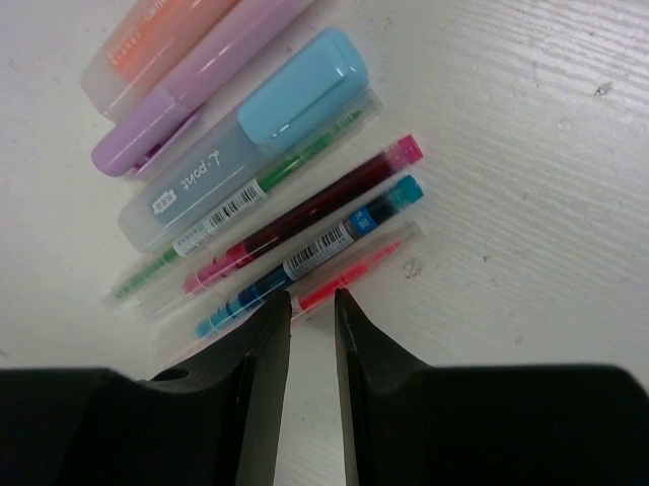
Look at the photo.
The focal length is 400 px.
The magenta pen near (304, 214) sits 1.2 inches from the gripper's fingertips.
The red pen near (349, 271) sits 0.7 inches from the gripper's fingertips.
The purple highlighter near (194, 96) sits 3.3 inches from the gripper's fingertips.
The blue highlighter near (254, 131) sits 2.5 inches from the gripper's fingertips.
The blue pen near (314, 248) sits 0.7 inches from the gripper's fingertips.
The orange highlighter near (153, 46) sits 4.2 inches from the gripper's fingertips.
